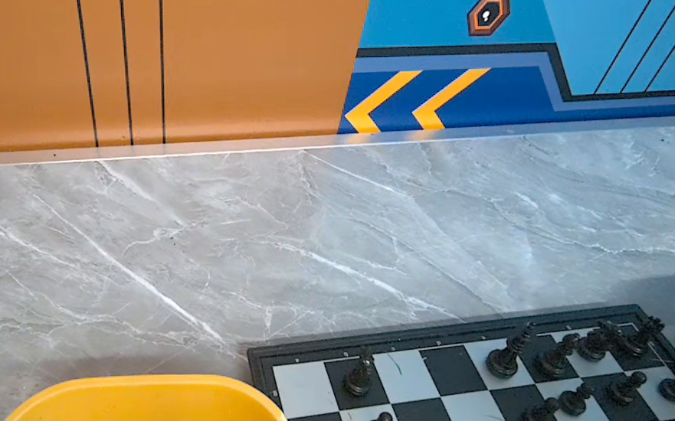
(1) Find the distance between the spot at (x=553, y=394) and the camera. I need it in inches. Roughly is fine. Say it as you would aloud.
Solution: fifteen inches
(2) Is the spot at (x=506, y=93) in excess of 10 inches from the lens? Write 1 for yes and 0 for no.
Solution: 1
(3) Please identify which of the spot at (x=316, y=20) and the spot at (x=90, y=17) is nearest the camera.
Solution: the spot at (x=90, y=17)
(4) Is the spot at (x=417, y=190) less than 10 inches away from where the picture was taken? Write 1 for yes and 0 for no.
Solution: 0
(5) How far is the spot at (x=553, y=394) from the spot at (x=90, y=17)? I need it in inches. Roughly is fine. Say it as you would aloud.
Solution: eighteen inches
(6) In this image, is the spot at (x=268, y=380) over 20 inches away from the camera? Write 1 for yes and 0 for no.
Solution: 0
